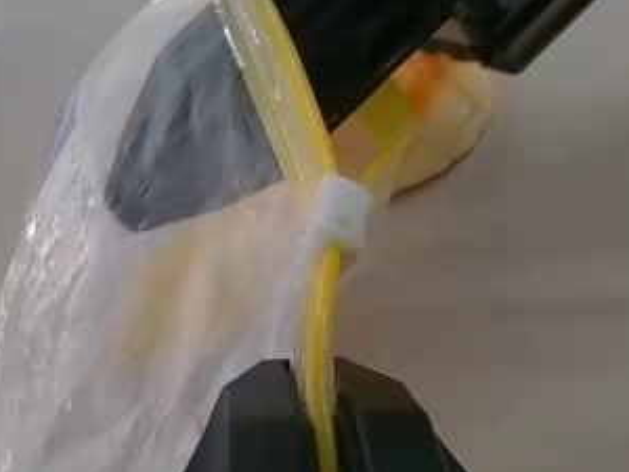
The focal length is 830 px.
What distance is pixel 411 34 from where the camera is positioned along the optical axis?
0.172 metres

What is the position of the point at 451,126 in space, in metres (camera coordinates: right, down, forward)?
(0.040, -0.032, 0.258)

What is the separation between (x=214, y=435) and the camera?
7.4 centimetres

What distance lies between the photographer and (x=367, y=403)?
78mm

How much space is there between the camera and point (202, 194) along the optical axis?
145 millimetres

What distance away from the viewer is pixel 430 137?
256 millimetres

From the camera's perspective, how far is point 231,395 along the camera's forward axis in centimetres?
8.0

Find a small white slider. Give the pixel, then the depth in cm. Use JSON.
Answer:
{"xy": [342, 212], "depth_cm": 9.9}

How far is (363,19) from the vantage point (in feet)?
0.549

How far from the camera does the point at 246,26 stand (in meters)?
0.130
